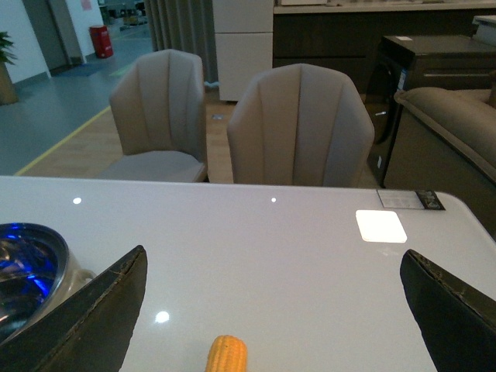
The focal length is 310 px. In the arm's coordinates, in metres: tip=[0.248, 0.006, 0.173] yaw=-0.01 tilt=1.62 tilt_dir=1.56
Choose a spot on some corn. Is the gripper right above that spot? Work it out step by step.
Corn: at (228, 349)
Spot straight below the gripper: below the image
Gap right in the image ≈ -0.042 m
Gap up in the image ≈ 0.162 m
Image right, in the arm's axes = (cos(yaw), sin(yaw)) = (cos(-0.01), sin(-0.01)) = (1.000, -0.010)
Image up, in the arm's axes = (-sin(yaw), cos(yaw)) = (0.010, 1.000)
Move = gap right * image right + gap up * image up = -0.042 * (1.000, -0.010) + 0.162 * (0.010, 1.000) = (-0.040, 0.162) m
New position = tip + move = (0.248, 0.006) + (-0.040, 0.162) = (0.208, 0.168) m
Length of the move = sqrt((-0.040)^2 + 0.162^2) = 0.167 m
Lined up (within 0.02 m)? 0.167 >= 0.02, so no
